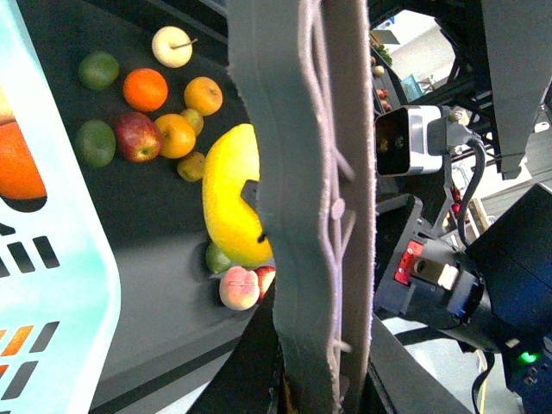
Tell me the distance from the camera to the surface at <239, 78>.
(1) 6.0 centimetres (2) 10.7 centimetres
Answer: 1
Identify the one closer to the camera: the surface at <134, 397> or the surface at <169, 20>.
(1) the surface at <134, 397> (2) the surface at <169, 20>
Answer: 1
Is the surface at <122, 73> nearer to the point the photo was taken from than the surface at <103, 304>?
(1) No (2) Yes
Answer: 1
Work out how far the surface at <203, 82> is from the camera's viewpoint.
(1) 251.9 centimetres (2) 136.0 centimetres (3) 466.6 centimetres (4) 73.4 centimetres
Answer: 4
What distance separates the surface at <273, 312> from the camera?
(1) 6.4 centimetres (2) 3.1 centimetres (3) 13.0 centimetres
Answer: 1
